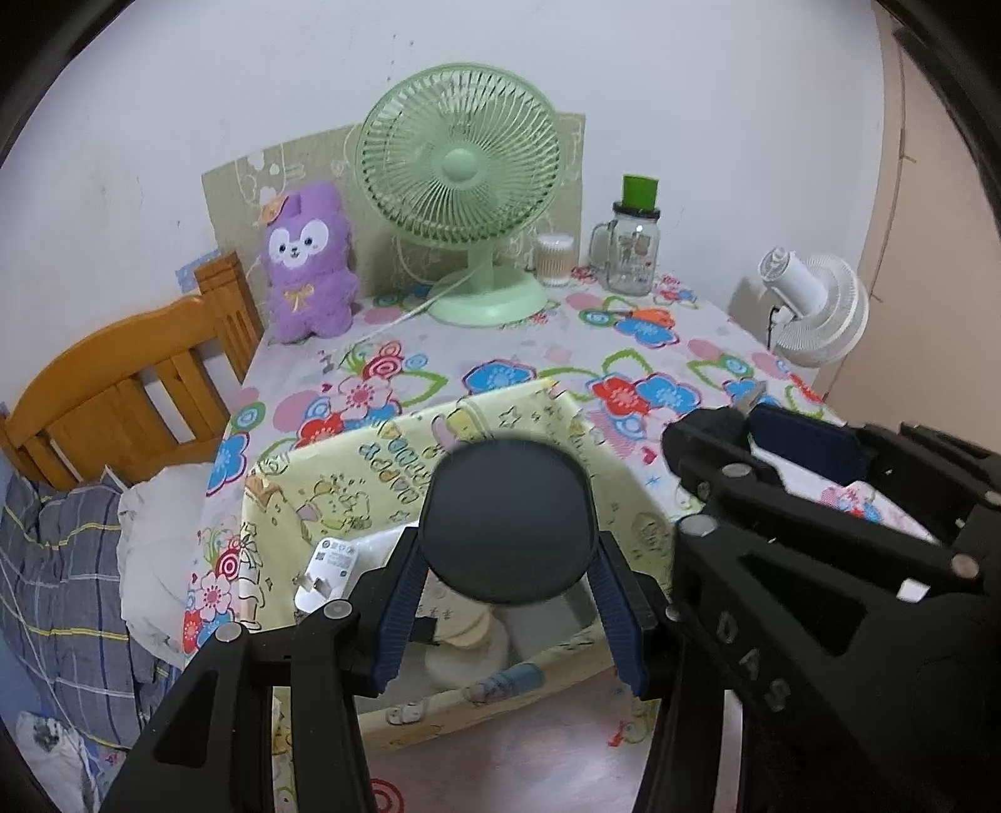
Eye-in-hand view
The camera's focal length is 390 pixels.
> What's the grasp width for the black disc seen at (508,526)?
about 5.5 centimetres
